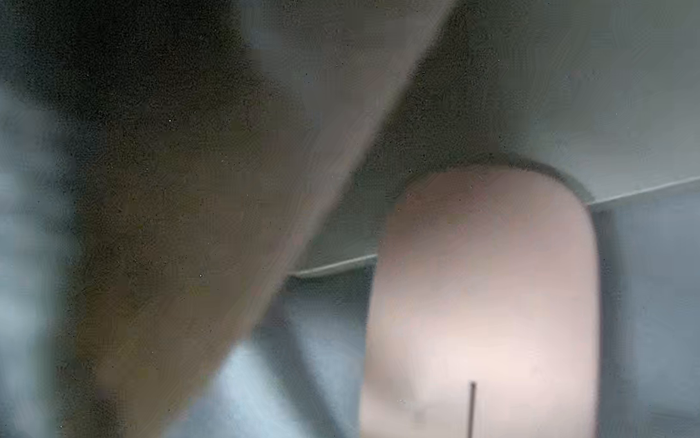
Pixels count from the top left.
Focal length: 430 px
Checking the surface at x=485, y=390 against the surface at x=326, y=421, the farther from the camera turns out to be the surface at x=326, y=421.
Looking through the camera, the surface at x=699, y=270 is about 11.6cm away.
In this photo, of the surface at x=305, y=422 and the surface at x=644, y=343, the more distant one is the surface at x=305, y=422.
